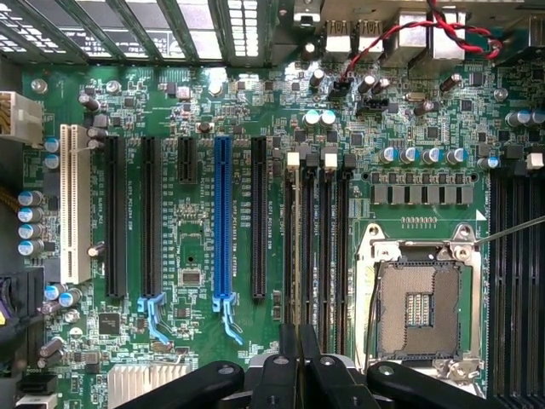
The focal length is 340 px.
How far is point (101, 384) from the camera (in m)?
0.195
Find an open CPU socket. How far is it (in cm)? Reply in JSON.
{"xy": [422, 310], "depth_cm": 20.0}
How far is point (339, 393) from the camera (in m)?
0.082
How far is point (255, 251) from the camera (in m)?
0.195
